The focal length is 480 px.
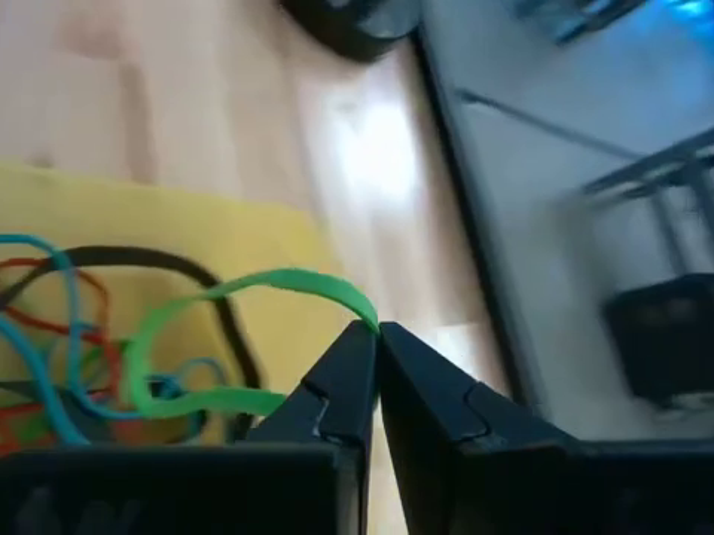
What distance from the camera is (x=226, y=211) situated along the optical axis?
245 mm

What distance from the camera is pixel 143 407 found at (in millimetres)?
164

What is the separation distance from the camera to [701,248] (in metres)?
2.693

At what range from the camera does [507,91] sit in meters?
2.547

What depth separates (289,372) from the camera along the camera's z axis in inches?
9.19

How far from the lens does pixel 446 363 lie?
86 mm

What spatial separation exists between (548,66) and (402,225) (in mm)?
3147

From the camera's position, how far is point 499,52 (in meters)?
2.634

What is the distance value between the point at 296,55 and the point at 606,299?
8.384 feet

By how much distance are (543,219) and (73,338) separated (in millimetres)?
2425

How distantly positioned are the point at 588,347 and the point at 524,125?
1163 mm

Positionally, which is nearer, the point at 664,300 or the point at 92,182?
the point at 92,182

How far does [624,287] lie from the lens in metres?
2.657

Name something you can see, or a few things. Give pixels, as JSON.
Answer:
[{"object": "green rubber band", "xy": [208, 321]}]

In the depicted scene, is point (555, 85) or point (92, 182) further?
point (555, 85)

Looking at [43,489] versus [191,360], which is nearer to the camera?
[43,489]

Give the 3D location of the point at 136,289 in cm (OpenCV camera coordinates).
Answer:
(-9.4, 0.9, 20.3)

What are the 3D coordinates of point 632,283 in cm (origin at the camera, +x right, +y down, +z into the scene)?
(154.2, 8.8, 275.6)
